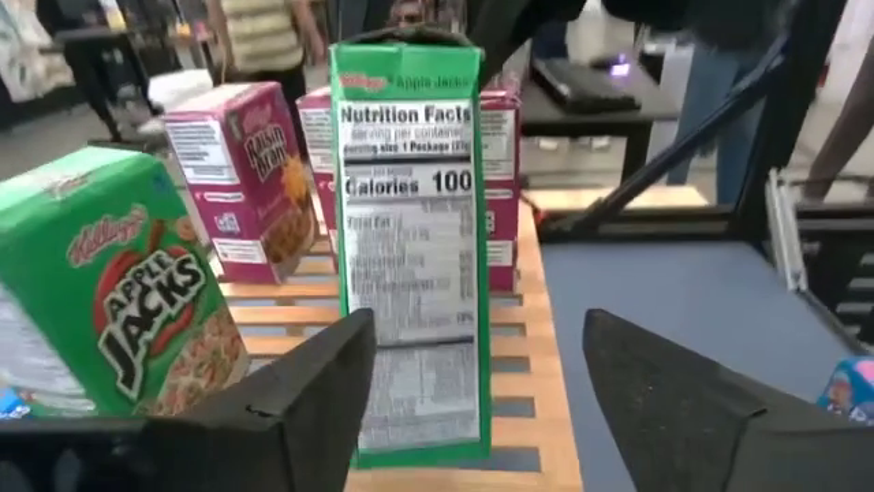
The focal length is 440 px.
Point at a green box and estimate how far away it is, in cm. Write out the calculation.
Position in the image: (404, 88)
Endpoints: (405, 43), (418, 465)
Apparent size = √((418 − 405)² + (465 − 43)²) = 422 px
Physical size ≈ 11.6 cm
Distance from the camera = focal length × physical size ÷ apparent size = 440 × 11.6 ÷ 422 = 12.1 cm
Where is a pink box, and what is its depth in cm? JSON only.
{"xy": [499, 100], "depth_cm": 22.1}
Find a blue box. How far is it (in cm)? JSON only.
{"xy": [848, 395], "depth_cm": 27.6}
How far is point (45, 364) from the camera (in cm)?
14.8
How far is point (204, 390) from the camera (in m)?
0.207
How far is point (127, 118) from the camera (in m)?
4.130
